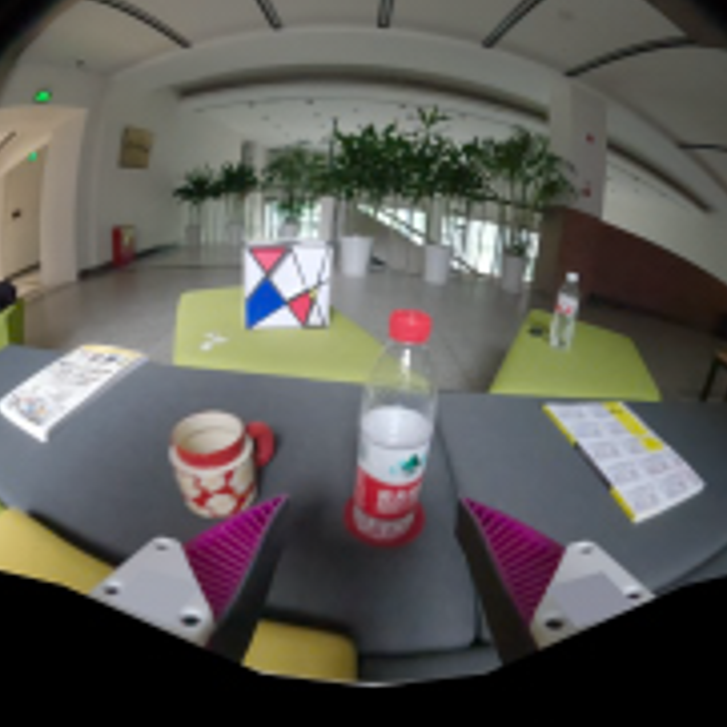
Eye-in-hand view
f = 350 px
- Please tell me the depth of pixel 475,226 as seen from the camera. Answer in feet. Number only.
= 16.0
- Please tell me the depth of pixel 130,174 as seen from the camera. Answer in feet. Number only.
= 12.5
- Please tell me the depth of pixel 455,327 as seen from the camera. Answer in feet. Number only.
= 7.7
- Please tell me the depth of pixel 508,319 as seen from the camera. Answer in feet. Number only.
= 8.9
